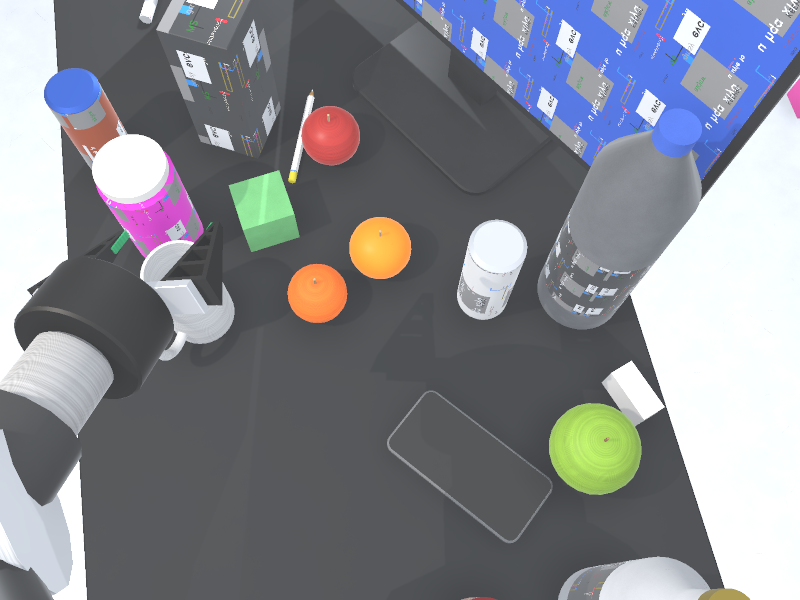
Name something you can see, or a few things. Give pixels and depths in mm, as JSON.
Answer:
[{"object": "block", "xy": [264, 211], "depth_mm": 809}, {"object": "jar", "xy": [145, 192], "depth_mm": 705}]

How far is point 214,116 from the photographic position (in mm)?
835

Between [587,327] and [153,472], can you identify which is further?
[587,327]

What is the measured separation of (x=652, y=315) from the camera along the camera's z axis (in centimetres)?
159.7

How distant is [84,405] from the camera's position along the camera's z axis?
0.42 meters

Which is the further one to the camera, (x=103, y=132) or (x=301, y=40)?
(x=301, y=40)

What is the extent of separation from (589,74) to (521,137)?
19.6cm

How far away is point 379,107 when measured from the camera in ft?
2.98

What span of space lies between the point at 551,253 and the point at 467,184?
0.15 meters

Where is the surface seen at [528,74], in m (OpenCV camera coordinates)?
(0.126, -0.221, 0.777)

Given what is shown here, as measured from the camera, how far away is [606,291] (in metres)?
0.72

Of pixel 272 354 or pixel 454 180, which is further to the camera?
pixel 454 180

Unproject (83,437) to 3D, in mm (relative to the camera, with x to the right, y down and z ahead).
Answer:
(-311, 135, 778)

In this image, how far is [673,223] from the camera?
23.89 inches

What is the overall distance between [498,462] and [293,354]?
0.763ft

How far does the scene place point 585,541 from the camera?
751mm

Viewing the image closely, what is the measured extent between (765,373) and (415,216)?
39.79 inches

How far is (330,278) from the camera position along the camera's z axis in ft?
2.58
